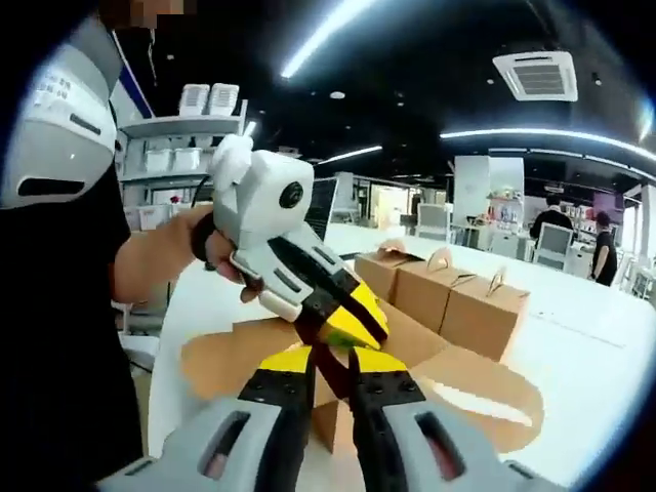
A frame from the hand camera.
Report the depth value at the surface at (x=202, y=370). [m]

About 0.1 meters

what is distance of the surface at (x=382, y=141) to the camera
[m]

About 4.4 meters

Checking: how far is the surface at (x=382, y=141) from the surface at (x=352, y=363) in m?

About 5.1 meters

